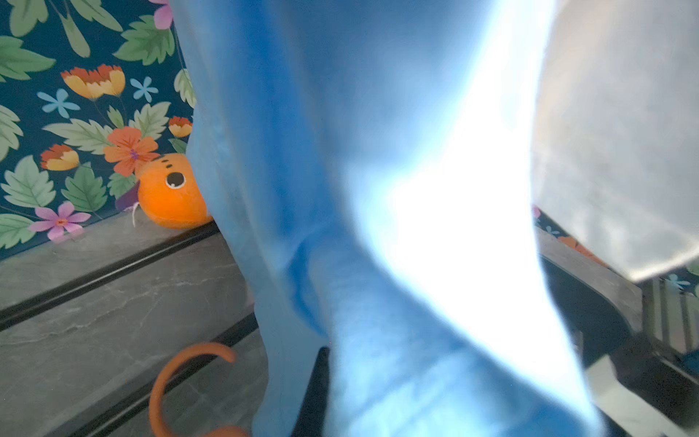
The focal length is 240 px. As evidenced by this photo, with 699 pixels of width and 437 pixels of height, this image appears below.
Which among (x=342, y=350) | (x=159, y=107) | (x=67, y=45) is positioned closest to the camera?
(x=342, y=350)

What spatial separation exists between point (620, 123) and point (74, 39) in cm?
47.9

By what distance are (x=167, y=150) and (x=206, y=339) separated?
1.008ft

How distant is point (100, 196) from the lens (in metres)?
0.39

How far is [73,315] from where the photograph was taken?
0.961 ft

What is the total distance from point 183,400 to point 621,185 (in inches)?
14.63

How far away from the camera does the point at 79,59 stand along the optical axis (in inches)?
11.51

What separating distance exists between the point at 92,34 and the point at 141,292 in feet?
0.98

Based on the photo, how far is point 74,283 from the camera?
30.8 cm

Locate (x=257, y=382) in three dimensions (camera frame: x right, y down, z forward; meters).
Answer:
(-0.091, 0.172, 0.278)

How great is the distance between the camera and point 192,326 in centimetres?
30.5

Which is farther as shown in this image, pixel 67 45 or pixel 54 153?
pixel 54 153

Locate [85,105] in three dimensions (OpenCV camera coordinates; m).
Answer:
(-0.328, -0.141, 0.317)

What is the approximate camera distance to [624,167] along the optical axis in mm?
95

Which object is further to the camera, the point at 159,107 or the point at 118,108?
the point at 159,107

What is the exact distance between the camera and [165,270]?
1.136 feet

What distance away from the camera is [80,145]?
0.34m
